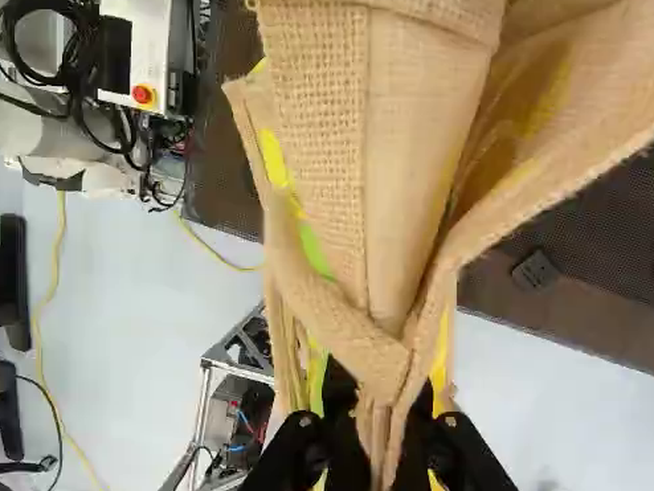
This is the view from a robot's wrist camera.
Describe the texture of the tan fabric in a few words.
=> Coarse, woven, burlap-like
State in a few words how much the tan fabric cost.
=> Can't tell from the photo.
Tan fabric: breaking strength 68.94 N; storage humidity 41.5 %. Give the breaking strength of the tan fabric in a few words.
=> 68.94 N
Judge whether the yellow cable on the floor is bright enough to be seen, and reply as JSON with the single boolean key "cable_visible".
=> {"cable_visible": true}
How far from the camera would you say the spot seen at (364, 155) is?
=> 3.3 inches
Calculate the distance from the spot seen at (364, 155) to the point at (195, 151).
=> 20.0 inches
